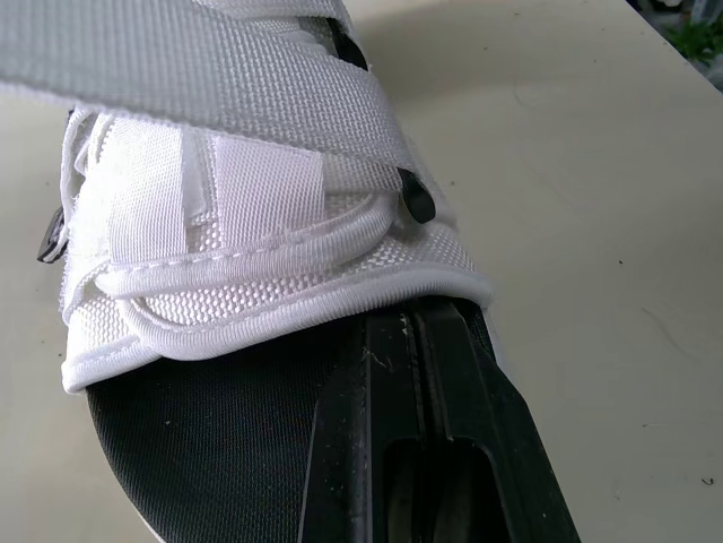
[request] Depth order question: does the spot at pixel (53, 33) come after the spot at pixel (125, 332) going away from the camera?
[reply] No
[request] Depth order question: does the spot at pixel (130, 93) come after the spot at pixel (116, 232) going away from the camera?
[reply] No
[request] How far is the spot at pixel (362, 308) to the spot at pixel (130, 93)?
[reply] 47 mm
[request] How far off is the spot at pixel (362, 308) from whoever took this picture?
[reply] 75 mm
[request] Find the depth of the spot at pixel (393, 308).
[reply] 77 mm
